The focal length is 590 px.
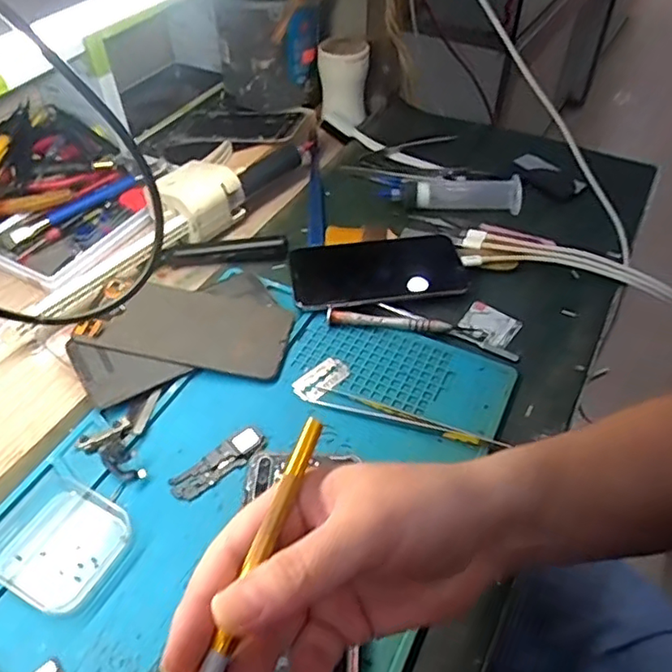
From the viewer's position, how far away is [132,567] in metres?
0.332

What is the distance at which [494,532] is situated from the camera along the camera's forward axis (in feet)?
0.805

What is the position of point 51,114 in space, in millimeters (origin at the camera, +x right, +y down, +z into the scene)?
(-285, -222, 594)

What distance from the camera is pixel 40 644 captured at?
0.301 metres

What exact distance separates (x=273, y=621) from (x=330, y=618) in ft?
0.185

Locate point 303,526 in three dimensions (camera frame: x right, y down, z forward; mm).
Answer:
(-13, 77, 239)

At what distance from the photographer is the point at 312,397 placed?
0.409 meters

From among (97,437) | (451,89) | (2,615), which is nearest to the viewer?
(2,615)

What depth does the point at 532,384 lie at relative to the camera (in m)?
0.411

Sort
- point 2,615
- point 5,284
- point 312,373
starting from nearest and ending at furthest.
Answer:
point 2,615 < point 312,373 < point 5,284

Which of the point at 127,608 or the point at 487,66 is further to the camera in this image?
the point at 487,66

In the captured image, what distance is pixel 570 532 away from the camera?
27.5 cm

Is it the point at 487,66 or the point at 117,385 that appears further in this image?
the point at 487,66

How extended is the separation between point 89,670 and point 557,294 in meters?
0.399

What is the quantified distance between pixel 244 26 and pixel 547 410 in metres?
0.478

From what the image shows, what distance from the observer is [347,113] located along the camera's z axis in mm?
641

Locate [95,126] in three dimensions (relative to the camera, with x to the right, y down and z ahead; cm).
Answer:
(-24.2, -21.1, 59.6)

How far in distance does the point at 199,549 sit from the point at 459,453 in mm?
170

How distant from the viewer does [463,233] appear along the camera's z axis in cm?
52.0

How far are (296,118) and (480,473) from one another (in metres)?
0.494

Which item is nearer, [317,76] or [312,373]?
[312,373]

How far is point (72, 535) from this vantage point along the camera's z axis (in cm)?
34.0

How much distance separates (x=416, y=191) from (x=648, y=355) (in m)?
0.249
